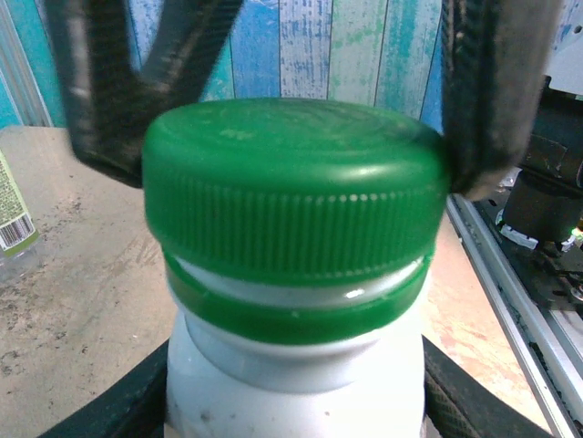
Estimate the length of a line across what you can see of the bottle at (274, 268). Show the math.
True span ≈ 4.3 cm
Endpoints: (167, 268), (427, 268)
Span in the image = 427 − 167 = 260 px
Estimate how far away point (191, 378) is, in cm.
6.6
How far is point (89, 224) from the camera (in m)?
0.380
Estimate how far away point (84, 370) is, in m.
0.238
